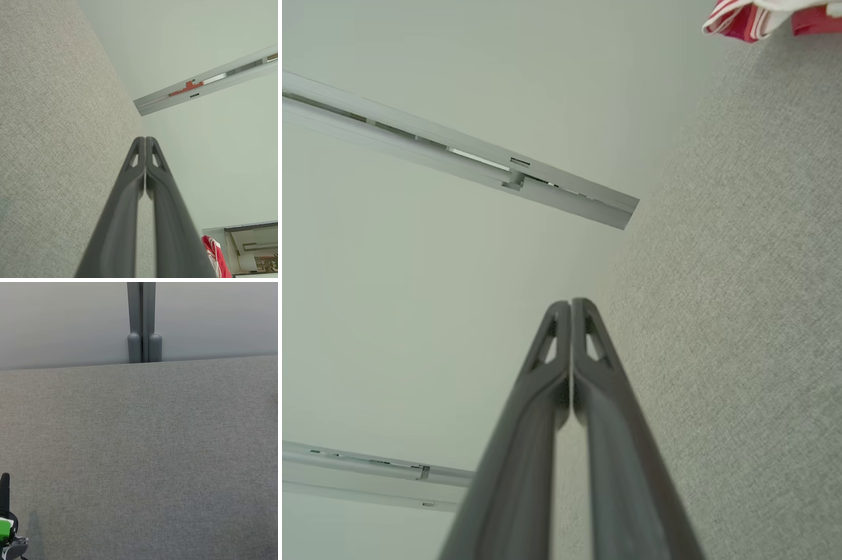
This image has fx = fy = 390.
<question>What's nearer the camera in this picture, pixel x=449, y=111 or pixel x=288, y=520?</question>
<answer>Pixel x=449, y=111.</answer>
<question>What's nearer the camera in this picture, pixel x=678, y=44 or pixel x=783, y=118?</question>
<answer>Pixel x=783, y=118.</answer>
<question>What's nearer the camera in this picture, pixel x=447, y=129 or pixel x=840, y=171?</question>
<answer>Pixel x=840, y=171.</answer>
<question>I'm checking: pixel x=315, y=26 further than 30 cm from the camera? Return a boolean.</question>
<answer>True</answer>
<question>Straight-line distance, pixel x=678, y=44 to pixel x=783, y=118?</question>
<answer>45.7 cm.</answer>
